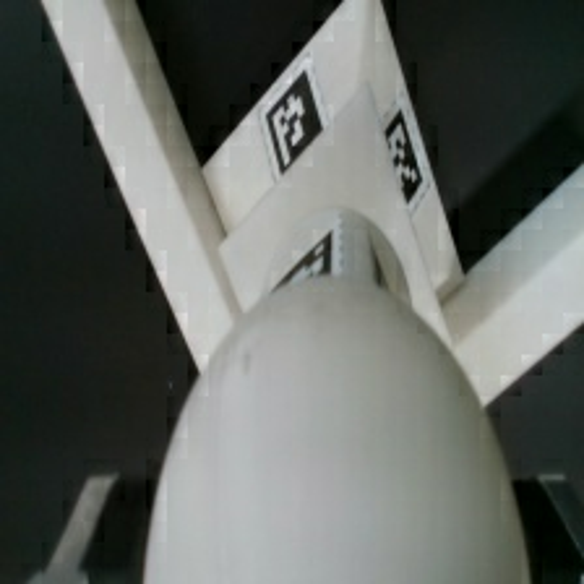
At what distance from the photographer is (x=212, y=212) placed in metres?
0.184

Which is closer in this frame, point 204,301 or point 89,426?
point 204,301

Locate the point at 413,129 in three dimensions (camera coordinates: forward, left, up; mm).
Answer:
(175, -50, 38)

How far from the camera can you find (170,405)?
0.218 meters

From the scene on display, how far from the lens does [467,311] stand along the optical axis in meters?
0.173

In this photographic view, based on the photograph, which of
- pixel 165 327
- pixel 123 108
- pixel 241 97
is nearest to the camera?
pixel 123 108

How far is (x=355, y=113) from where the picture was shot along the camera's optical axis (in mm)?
125

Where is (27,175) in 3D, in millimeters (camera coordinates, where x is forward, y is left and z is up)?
(200, 130, 30)

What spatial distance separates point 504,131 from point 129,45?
0.523 feet

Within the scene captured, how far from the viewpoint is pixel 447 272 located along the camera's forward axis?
0.183 metres

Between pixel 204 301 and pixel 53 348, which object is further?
pixel 53 348

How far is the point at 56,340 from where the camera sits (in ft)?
0.707

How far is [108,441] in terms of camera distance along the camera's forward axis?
0.736 feet

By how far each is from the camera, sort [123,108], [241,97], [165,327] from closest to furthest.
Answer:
[123,108] → [241,97] → [165,327]

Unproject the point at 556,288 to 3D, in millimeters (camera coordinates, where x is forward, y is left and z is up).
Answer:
(161, -102, 0)

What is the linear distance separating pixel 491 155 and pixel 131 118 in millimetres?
153

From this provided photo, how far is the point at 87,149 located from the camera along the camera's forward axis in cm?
19.6

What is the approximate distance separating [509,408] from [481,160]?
2.88 inches

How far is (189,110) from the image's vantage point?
0.620 ft

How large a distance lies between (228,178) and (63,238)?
88mm

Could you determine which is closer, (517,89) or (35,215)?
(517,89)

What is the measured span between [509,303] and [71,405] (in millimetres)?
215

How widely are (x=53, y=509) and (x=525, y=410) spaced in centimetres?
25.6
